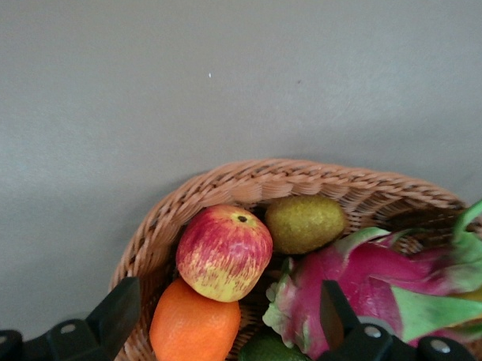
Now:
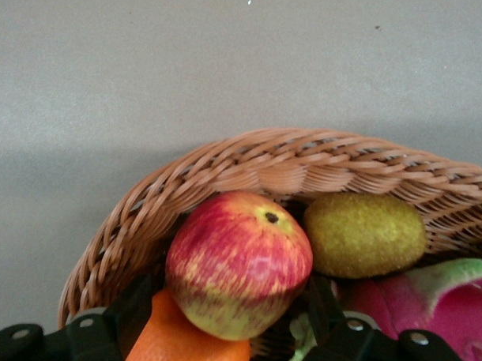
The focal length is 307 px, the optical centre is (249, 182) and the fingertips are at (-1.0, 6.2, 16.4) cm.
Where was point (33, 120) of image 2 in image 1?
[64, 173]
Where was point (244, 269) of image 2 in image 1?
[228, 251]
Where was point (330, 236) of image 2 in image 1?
[281, 225]
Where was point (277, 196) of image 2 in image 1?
[246, 205]
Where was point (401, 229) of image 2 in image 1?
[325, 215]
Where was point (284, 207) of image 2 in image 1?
[252, 211]
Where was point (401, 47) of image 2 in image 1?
[317, 93]
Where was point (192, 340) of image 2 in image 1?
[200, 305]
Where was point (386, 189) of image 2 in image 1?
[317, 191]
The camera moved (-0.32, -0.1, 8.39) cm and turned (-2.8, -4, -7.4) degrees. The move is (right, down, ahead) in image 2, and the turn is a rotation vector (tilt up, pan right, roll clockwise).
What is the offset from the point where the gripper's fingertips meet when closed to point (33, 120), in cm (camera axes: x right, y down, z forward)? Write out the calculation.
In image 1: (64, 173)
Lens distortion: small
With the camera's turn undone = (64, 173) rotated by (2.8, 4, 7.4) degrees = (95, 137)
Parallax in x = 95 - 33 = 62 px
Pixels from centre = 95 - 249 = -154 px
Depth = (focal length * move right - pixels from centre * move ahead) / parallax = (307 * (-0.32) - (-154) * 8.39) / 62 = (-98.24 - (-1292.06)) / 62 = 1193.82 / 62 = 19.3 cm
Right of the camera ≈ -13.8 cm
Down from the camera ≈ -3.9 cm
Offset = (right, down, depth) - fingertips = (-13.8, -3.9, 19.3) - (-1.0, 6.2, 16.4) = (-12.8, -10.1, 2.9) cm
Between the fingers? no
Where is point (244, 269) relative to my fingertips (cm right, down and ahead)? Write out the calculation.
In image 1: (228, 251)
Lens distortion: small
With the camera's turn undone = (228, 251) rotated by (2.8, 4, 7.4) degrees = (242, 233)
Parallax in y = 233 - 269 = -36 px
Pixels from centre = 233 - 182 = 51 px
Depth = (focal length * move down - pixels from centre * move ahead) / parallax = (307 * (-0.1) - 51 * 8.39) / (-36) = (-30.7 - 427.89) / (-36) = -458.59 / (-36) = 12.7 cm
Right of the camera = (x - centre x) * depth / focal length = (244 - 249) * 12.7 / 307 = -0.2 cm
Down from the camera = (y - centre y) * depth / focal length = (269 - 182) * 12.7 / 307 = 3.6 cm
Offset = (right, down, depth) - fingertips = (-0.2, 3.6, 12.7) - (-1.0, 6.2, 16.4) = (0.8, -2.6, -3.7) cm
Between the fingers? no
